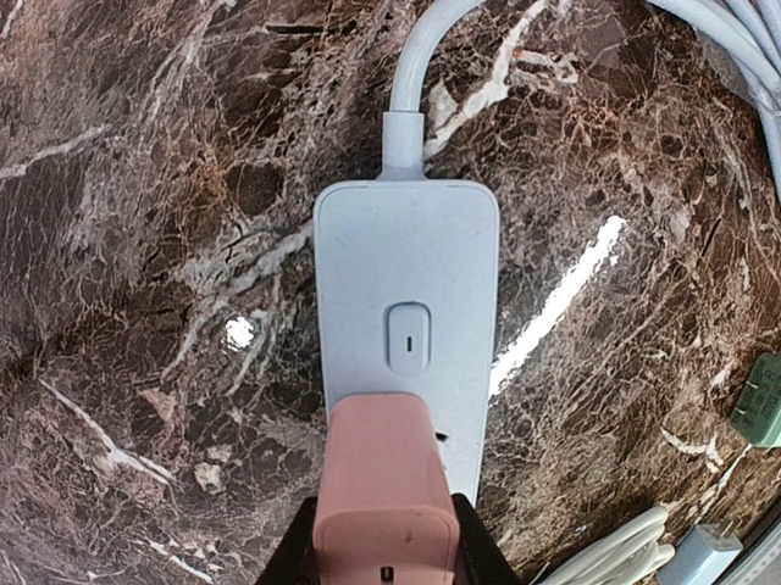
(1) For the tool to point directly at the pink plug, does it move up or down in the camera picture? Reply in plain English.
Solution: To line up on the pink plug, the camera view shows the gripper should go up.
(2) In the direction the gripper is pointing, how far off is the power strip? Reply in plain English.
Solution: The along-axis distance from the fingertips to the power strip works out to 2.8 cm.
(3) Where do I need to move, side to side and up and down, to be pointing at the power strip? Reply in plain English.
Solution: For the TCP to aim directly at the power strip, the required in-plane correction is 0.4 cm right and 5.0 cm up.
